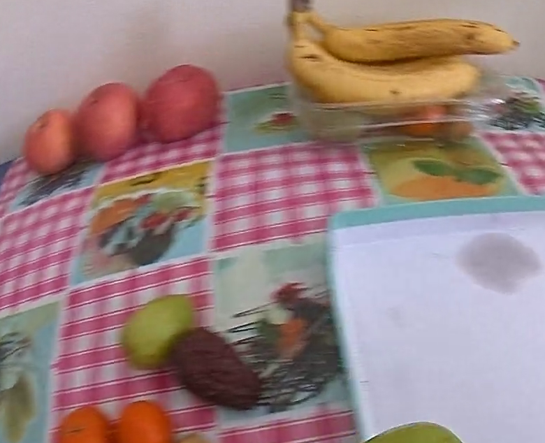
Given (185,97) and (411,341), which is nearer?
(411,341)

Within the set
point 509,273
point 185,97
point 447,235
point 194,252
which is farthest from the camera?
point 185,97

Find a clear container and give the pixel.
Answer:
(383, 117)

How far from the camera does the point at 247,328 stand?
0.863ft

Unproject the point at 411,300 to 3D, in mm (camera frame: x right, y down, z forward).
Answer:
(84, 47, 249)

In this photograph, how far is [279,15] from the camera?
434 millimetres

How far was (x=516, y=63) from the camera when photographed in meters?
0.455

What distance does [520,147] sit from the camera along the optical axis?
0.355m

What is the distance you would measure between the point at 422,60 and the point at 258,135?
166mm

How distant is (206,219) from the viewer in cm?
33.1

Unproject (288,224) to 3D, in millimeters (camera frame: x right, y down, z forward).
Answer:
(11, 2, 311)

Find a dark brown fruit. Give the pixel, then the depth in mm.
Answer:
(215, 368), 219 mm

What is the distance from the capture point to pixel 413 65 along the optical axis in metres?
0.358

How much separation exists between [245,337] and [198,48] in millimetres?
339

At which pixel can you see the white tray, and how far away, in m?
(522, 344), 0.216 m

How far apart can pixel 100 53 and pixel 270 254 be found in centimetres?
33.7

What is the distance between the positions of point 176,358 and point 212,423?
4.3 centimetres

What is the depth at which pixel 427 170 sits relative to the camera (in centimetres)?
33.5

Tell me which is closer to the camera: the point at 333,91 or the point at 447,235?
the point at 447,235

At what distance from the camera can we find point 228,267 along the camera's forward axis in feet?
0.969
